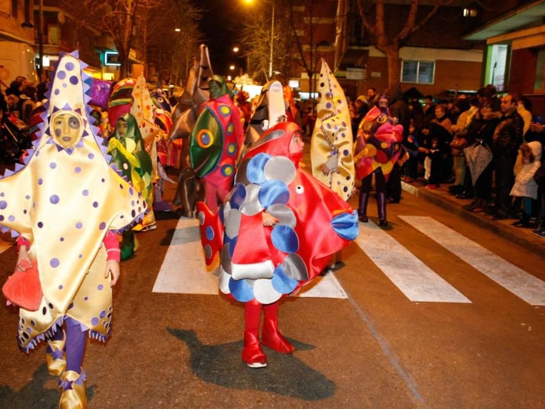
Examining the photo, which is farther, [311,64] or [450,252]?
[311,64]

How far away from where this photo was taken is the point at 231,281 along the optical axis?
171 inches

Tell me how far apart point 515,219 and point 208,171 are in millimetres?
5620

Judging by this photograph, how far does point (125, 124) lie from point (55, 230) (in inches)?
153

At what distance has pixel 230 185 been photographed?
9092 millimetres

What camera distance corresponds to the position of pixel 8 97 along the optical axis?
52.5 feet

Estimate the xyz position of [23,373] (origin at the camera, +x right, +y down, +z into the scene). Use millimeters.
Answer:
(-1797, 1222, 4285)

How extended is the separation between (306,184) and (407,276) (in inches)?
131

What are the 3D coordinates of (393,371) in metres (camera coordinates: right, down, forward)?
(0.92, 1.27, 4.59)

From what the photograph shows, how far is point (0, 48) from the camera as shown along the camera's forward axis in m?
20.6

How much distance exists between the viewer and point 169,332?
16.7ft

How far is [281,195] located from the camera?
4.16m

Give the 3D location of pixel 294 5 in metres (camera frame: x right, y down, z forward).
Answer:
(1.76, -15.87, 47.66)

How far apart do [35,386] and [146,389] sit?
2.55 ft

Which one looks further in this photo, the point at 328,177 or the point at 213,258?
the point at 328,177

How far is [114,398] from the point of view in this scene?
3960mm

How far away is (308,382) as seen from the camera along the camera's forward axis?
4.35 meters

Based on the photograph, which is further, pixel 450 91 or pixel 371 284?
pixel 450 91

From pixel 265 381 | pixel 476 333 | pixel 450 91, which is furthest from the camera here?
pixel 450 91

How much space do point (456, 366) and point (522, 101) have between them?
7799 millimetres

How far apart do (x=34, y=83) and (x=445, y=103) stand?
41.0ft

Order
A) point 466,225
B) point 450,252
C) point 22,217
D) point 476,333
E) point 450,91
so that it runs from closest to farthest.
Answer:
point 22,217
point 476,333
point 450,252
point 466,225
point 450,91

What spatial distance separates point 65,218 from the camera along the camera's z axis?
3512 millimetres
